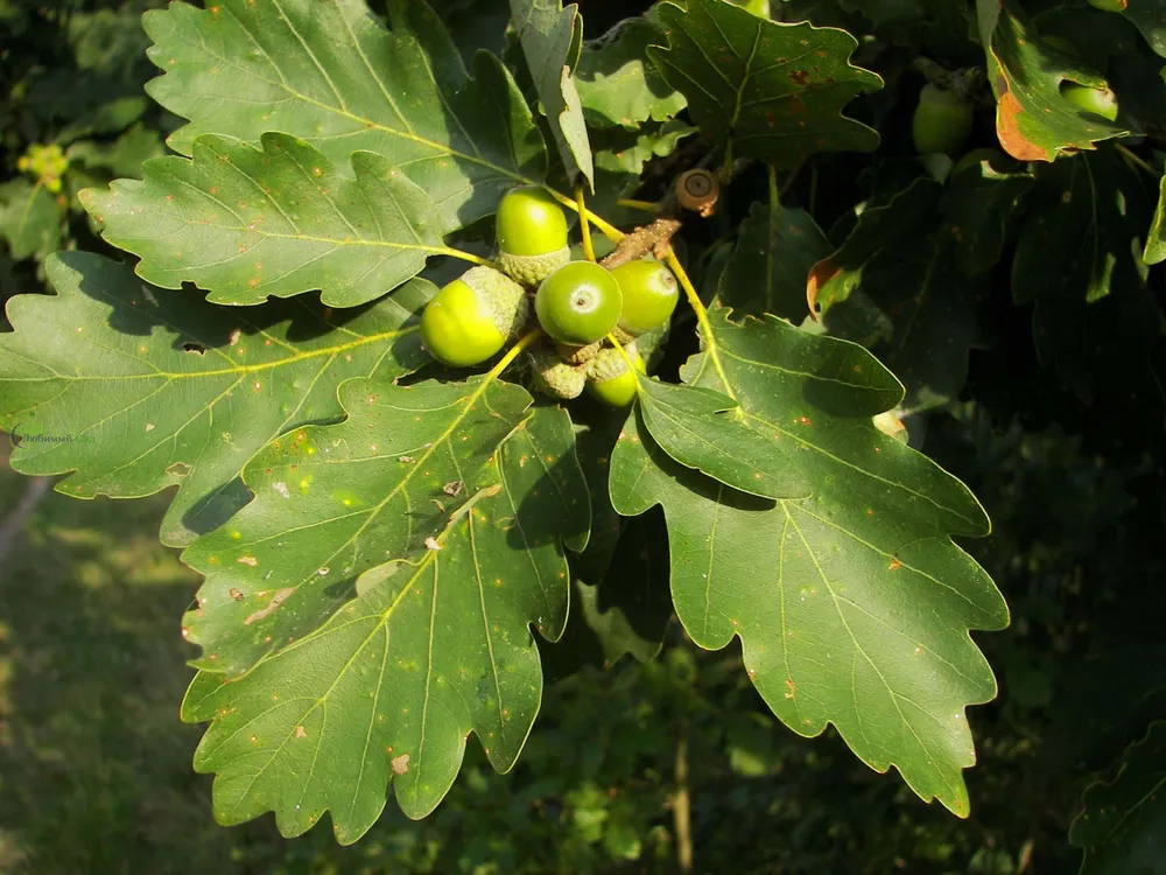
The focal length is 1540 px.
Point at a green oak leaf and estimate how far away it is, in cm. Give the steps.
Location: (828, 557)
Edge pixels: (709, 315), (964, 812)
Span in pixels = √((964 - 709)² + (812 - 315)²) = 559 px
Real span ≈ 9.8 cm
Depth = focal length · real span / span in pixels = 1540 · 9.8 / 559 = 27.0 cm
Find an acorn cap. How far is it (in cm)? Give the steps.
Location: (499, 298)
Edge pixels: (472, 267), (522, 324)
Span in pixels = √((522 - 472)² + (324 - 267)²) = 76 px
Real span ≈ 1.4 cm
Depth = focal length · real span / span in pixels = 1540 · 1.4 / 76 = 28.4 cm
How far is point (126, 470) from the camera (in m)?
0.280
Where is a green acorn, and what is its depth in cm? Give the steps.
Location: (473, 317)
Edge pixels: (427, 349), (519, 285)
Span in pixels = √((519 - 427)² + (349 - 285)²) = 112 px
Real span ≈ 2.0 cm
Depth = focal length · real span / span in pixels = 1540 · 2.0 / 112 = 27.5 cm
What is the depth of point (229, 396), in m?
0.286
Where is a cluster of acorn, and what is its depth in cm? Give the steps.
Location: (556, 305)
Edge pixels: (444, 286), (659, 326)
Span in pixels = √((659 - 444)² + (326 - 286)²) = 219 px
Real span ≈ 3.9 cm
Depth = focal length · real span / span in pixels = 1540 · 3.9 / 219 = 27.4 cm
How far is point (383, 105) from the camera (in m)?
0.298
